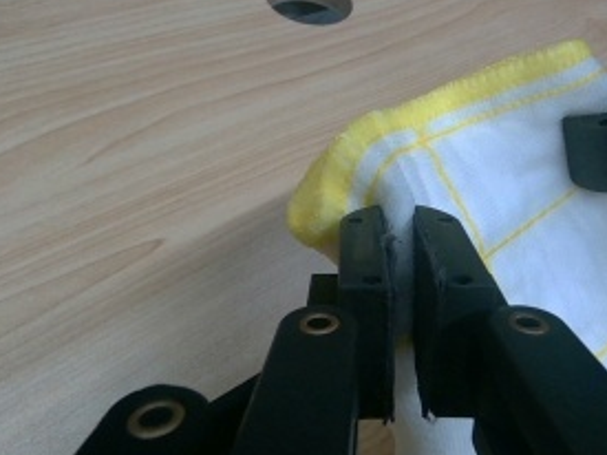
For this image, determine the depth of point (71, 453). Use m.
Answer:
0.140 meters
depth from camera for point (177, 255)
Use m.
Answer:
0.178 meters
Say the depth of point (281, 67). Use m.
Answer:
0.240 meters
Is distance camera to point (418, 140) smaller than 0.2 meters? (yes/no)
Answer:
Yes
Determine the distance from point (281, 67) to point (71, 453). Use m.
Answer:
0.183 meters
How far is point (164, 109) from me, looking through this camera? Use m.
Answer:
0.216 meters
